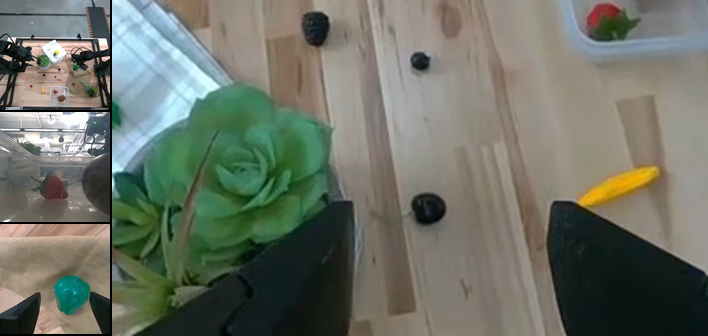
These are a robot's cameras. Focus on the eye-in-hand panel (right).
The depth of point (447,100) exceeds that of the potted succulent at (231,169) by 16.6 centimetres.
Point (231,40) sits 46.8 centimetres from the camera.
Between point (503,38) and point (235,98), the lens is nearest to point (235,98).
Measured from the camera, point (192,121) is 29.7 centimetres away.
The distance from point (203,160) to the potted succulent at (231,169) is 2.5 centimetres.
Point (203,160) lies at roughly 26.6 centimetres from the camera.
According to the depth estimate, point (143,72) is 43.8 centimetres from the camera.
